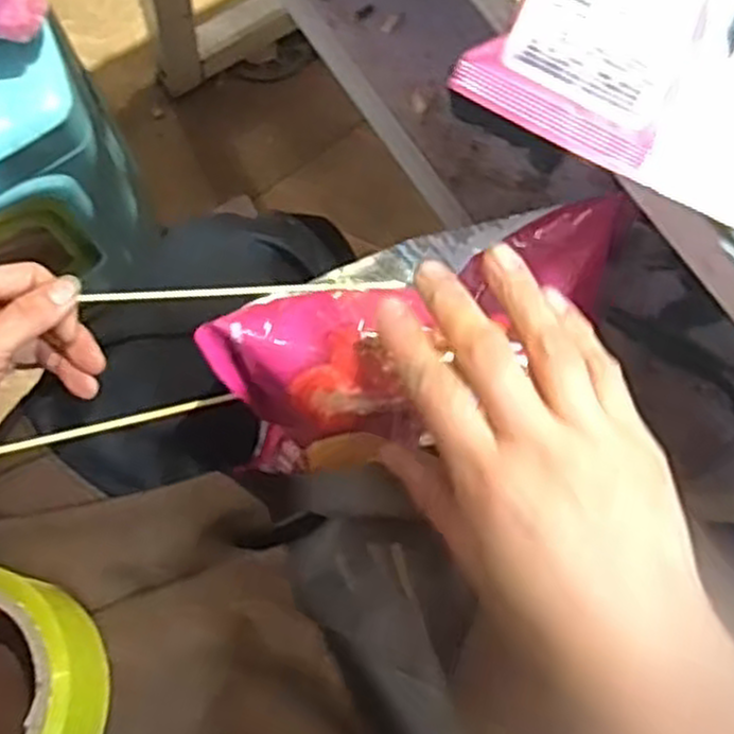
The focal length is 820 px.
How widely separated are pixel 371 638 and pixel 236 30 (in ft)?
2.72

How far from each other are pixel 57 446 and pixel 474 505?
0.706 feet

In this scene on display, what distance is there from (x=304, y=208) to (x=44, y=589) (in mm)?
770

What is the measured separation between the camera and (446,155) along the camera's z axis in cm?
47.4

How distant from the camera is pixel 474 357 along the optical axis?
0.30 metres

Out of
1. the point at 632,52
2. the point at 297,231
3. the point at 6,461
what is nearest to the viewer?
the point at 632,52

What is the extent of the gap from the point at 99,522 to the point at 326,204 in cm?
73.4

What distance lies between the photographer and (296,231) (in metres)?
0.47

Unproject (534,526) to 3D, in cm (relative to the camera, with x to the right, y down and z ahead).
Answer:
(5.0, 4.8, 28.7)

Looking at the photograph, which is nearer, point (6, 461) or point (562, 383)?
point (562, 383)

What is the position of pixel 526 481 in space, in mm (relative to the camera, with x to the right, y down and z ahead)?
(49, 34, 287)

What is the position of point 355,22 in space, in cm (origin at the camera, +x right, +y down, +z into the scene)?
(-0.7, -20.9, 47.5)

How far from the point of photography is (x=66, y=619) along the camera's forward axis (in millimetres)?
370

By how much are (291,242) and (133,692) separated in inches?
9.24

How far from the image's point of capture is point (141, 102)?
107.0 cm

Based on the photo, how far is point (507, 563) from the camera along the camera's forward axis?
0.966 feet

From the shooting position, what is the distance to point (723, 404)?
1.549 feet

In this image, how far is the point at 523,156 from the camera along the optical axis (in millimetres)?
481

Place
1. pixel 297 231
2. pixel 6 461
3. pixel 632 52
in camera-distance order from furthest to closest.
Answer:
pixel 297 231 → pixel 6 461 → pixel 632 52

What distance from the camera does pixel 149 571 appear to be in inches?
16.34

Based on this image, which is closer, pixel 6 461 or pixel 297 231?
pixel 6 461

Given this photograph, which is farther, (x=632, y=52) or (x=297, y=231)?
(x=297, y=231)

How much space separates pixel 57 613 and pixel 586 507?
227 millimetres
